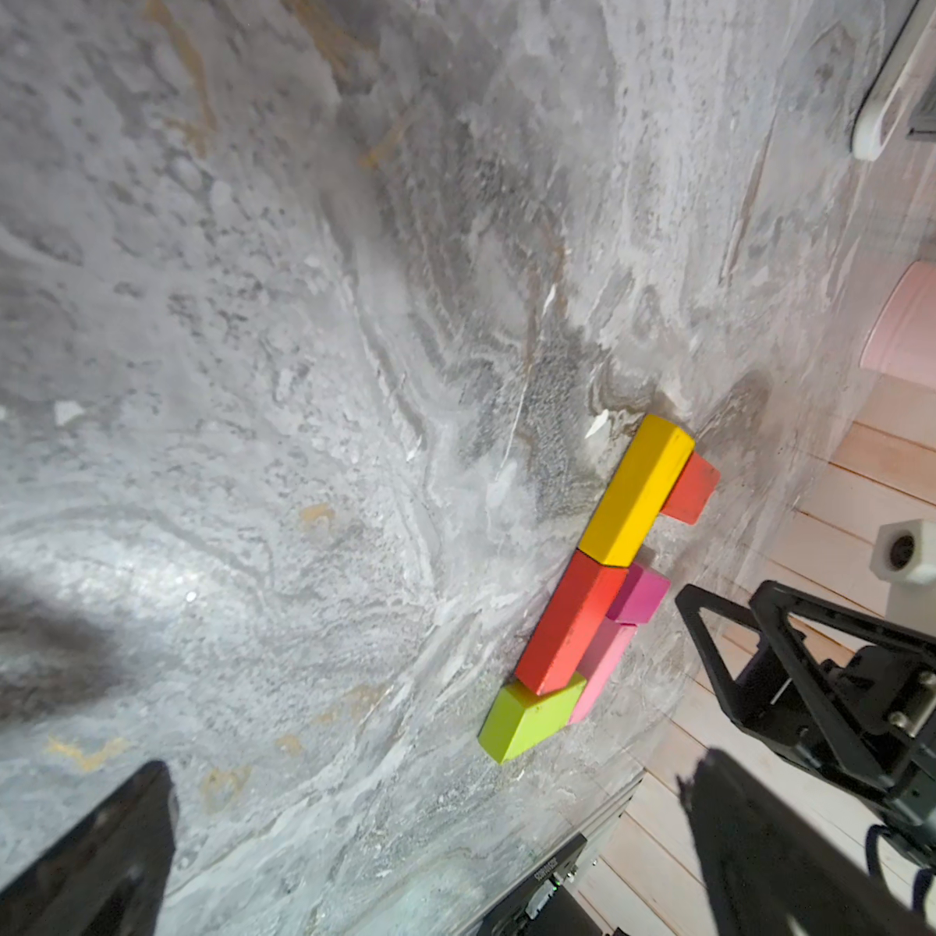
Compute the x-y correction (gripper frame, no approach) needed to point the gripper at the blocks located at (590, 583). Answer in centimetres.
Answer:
Move 6.4 centimetres right and 4.6 centimetres down.
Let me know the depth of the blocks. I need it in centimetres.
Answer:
Maybe 21.7 centimetres.
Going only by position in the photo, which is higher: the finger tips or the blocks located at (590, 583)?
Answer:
The blocks located at (590, 583) is higher in the photo.
